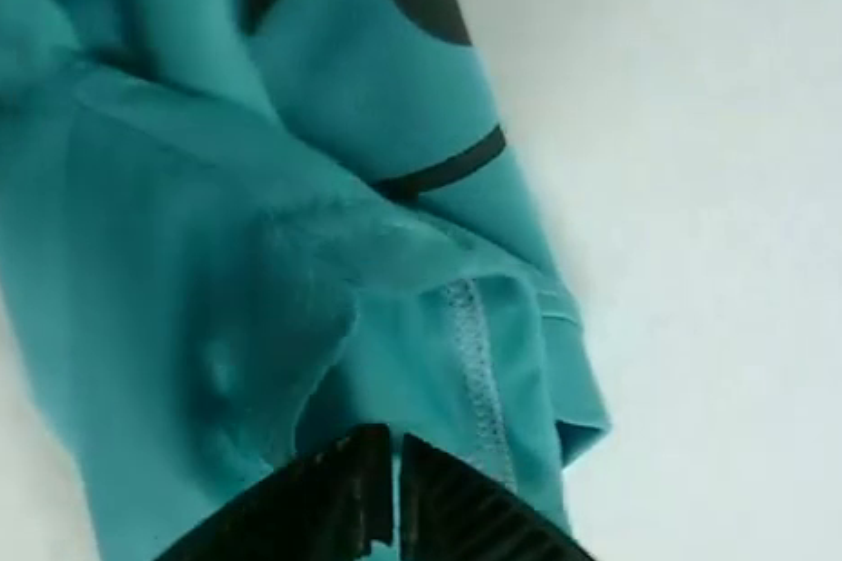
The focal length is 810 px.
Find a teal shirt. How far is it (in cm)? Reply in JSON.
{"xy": [201, 265], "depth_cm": 13.2}
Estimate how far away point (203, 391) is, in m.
0.137
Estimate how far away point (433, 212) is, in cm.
14.6
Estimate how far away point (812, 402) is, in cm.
19.4
